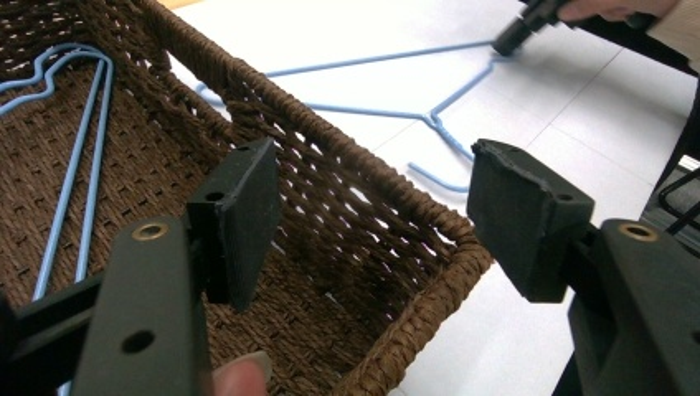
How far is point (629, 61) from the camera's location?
468 millimetres

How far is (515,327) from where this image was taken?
22.7 centimetres

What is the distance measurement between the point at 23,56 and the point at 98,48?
0.05m

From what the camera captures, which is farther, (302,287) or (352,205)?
(302,287)

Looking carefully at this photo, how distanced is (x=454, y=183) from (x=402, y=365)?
0.22 meters

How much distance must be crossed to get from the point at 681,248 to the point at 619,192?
12.21 inches

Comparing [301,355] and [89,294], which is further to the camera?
[301,355]

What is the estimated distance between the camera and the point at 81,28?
0.31 metres

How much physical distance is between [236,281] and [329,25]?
412mm

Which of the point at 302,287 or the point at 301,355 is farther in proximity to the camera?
the point at 302,287

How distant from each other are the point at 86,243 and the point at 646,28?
534 mm

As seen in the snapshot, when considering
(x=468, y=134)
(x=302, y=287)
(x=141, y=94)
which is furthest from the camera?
(x=468, y=134)

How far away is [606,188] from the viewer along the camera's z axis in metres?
0.32

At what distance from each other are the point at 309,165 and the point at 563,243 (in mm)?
116

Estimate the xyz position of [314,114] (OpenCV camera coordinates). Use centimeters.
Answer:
(-1.5, -3.6, 15.4)

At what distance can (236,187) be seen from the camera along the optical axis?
0.269ft

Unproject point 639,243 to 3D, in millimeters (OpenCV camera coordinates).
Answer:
(56, 9, 68)

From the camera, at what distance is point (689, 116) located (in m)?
0.41

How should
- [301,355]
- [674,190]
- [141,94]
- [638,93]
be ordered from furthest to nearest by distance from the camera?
[674,190] > [638,93] > [141,94] > [301,355]

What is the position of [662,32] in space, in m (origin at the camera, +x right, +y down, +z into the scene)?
(0.315, -0.165, 0.355)

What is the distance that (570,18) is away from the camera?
37.4 cm

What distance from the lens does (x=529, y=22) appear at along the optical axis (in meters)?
0.39

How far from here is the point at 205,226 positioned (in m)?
0.08
